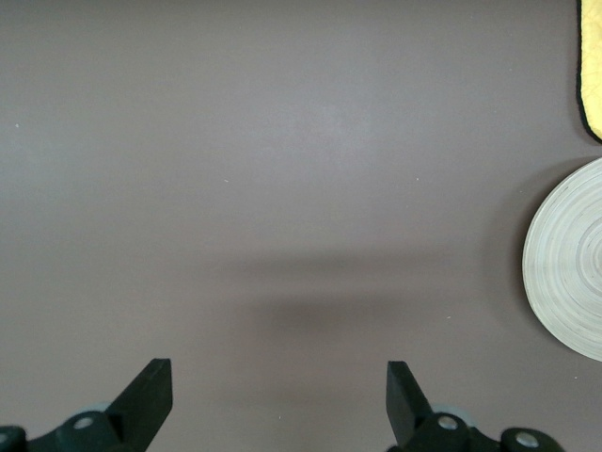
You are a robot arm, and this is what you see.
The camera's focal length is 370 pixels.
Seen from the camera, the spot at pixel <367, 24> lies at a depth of 49.9 cm.
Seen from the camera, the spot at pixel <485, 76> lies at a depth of 49.6 cm.
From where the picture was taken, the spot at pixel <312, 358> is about 56.5 cm away.
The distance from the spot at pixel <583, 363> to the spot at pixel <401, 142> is 42.7 cm.
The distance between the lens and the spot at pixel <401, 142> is 51.6 cm.
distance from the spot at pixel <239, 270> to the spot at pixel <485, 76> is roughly 44.5 cm
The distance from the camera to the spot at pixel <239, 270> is 55.5 cm.
